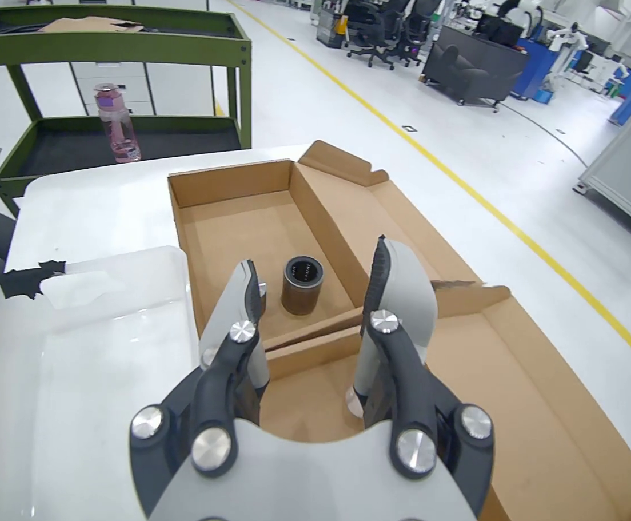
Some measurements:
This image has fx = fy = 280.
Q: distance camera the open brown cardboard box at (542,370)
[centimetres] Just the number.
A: 37
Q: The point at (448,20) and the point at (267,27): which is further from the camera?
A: point at (267,27)
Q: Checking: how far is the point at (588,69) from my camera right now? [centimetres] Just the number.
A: 458
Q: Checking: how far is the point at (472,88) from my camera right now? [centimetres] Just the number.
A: 302
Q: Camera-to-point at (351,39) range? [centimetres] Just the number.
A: 390
